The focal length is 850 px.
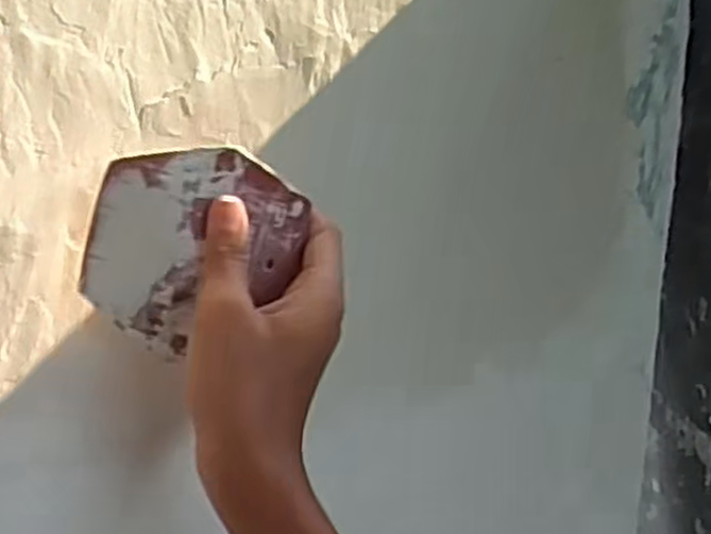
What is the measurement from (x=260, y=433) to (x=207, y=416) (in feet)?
0.076

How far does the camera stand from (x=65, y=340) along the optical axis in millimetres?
401

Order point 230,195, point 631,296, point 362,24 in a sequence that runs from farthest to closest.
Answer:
point 631,296 > point 362,24 > point 230,195

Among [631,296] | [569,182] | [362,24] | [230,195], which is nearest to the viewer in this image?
[230,195]

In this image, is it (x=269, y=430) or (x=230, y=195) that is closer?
(x=269, y=430)

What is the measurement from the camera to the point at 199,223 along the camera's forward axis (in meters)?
0.394

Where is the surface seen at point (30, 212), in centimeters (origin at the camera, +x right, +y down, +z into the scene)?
(-14.6, -2.5, 38.1)

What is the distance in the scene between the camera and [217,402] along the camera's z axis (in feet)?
1.144

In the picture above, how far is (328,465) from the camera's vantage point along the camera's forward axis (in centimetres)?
53.9

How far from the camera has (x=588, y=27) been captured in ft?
2.036

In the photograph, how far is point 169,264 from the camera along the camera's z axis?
1.288ft

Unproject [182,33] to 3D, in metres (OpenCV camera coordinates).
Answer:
(-0.086, -0.115, 0.419)

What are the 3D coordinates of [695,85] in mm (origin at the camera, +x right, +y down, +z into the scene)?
(300, -160, 749)

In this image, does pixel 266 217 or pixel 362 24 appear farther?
pixel 362 24

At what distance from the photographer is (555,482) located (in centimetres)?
68.1

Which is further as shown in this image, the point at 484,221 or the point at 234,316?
the point at 484,221

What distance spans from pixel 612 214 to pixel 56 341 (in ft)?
1.482

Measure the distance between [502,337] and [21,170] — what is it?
1.207ft

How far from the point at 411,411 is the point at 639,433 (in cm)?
26.4

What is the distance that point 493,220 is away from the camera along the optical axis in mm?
606

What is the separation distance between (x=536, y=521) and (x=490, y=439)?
0.326 feet

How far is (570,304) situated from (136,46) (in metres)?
0.396

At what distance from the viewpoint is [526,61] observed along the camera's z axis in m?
0.596
